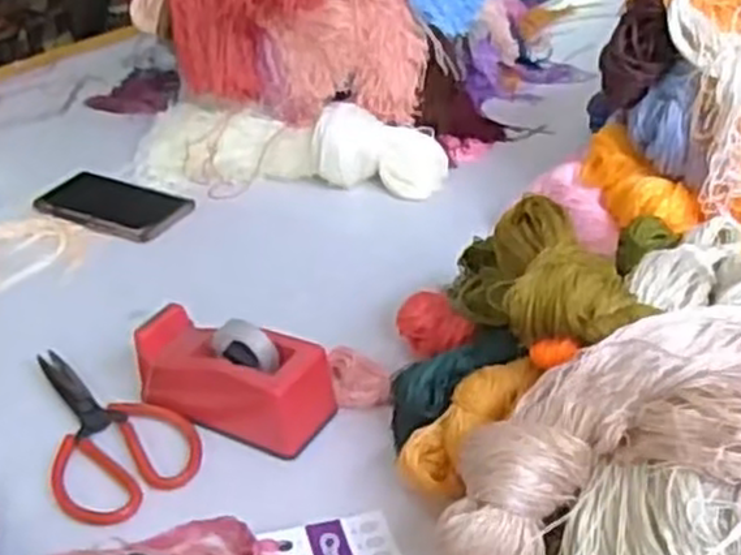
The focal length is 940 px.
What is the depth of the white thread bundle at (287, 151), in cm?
99.3
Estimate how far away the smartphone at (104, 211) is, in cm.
96.8
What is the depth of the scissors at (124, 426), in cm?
71.4
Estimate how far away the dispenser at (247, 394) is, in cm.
70.0
